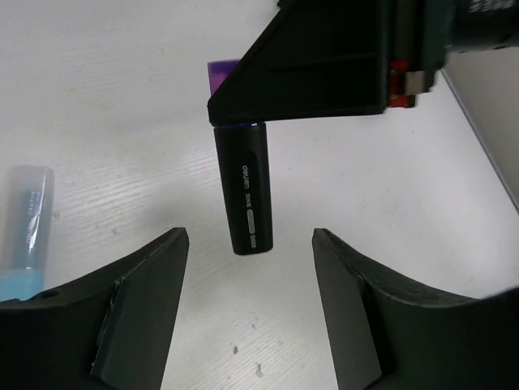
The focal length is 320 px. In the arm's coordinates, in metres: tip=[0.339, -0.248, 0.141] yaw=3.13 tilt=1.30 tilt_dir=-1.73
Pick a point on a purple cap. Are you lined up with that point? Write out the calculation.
Purple cap: at (219, 69)
Going straight down, the gripper lands at: (181, 271)
Gap right in the picture ~ -0.026 m (measured parallel to the ground, though from here the point appears right of the landing spot)
Gap up in the picture ~ 0.072 m
Picture right, in the arm's axes = (cos(yaw), sin(yaw)) = (cos(3.13), sin(3.13)) = (-1.000, 0.012)
Picture up, in the arm's axes = (-sin(yaw), cos(yaw)) = (-0.012, -1.000)
Move = gap right * picture right + gap up * picture up = -0.026 * (-1.000, 0.012) + 0.072 * (-0.012, -1.000) = (0.025, -0.072) m
Goal = tip + move = (0.339, -0.248) + (0.025, -0.072) = (0.364, -0.320) m
Length of the move = sqrt(0.025**2 + (-0.072)**2) = 0.076 m
Lined up (within 0.02 m)? 0.076 >= 0.02, so no
